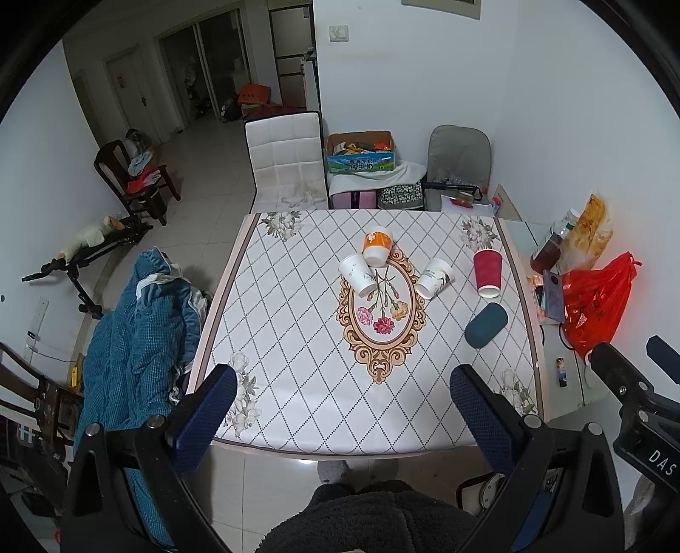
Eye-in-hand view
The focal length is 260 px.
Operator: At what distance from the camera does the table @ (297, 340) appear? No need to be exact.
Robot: 59 cm
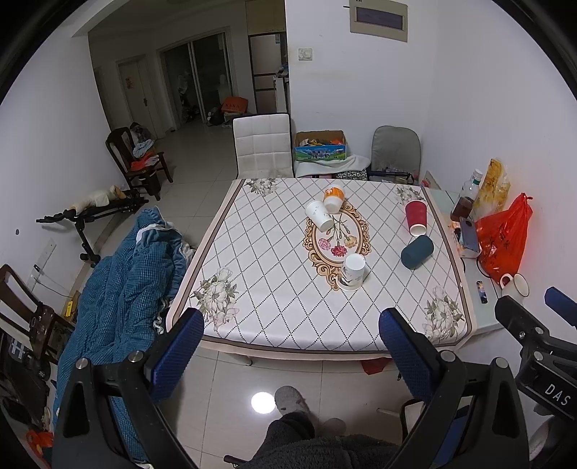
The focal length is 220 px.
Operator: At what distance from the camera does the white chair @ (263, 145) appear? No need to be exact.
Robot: 143 cm
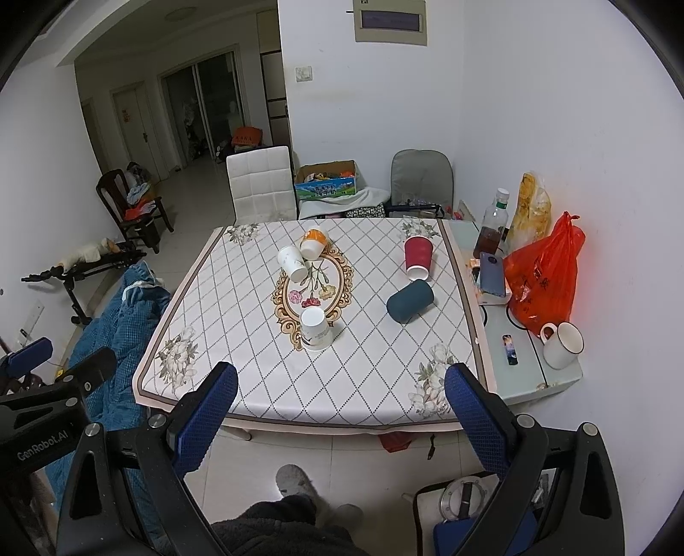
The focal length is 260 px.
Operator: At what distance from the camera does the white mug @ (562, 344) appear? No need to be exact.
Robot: 44 cm
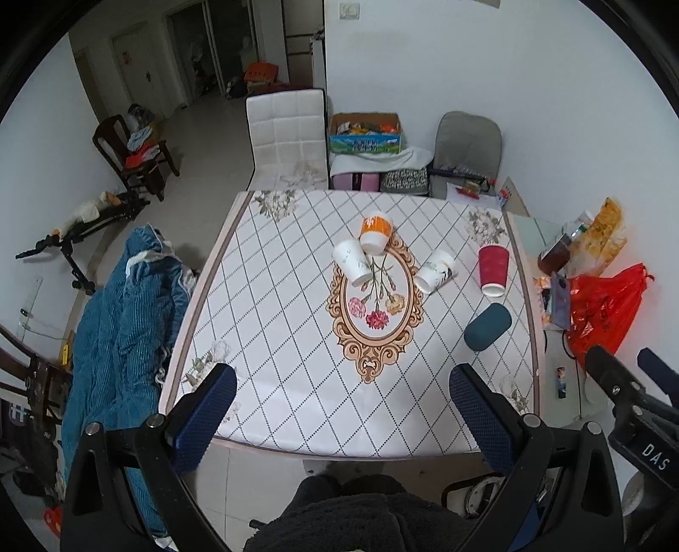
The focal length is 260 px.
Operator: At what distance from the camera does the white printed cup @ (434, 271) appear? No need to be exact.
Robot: 54 cm
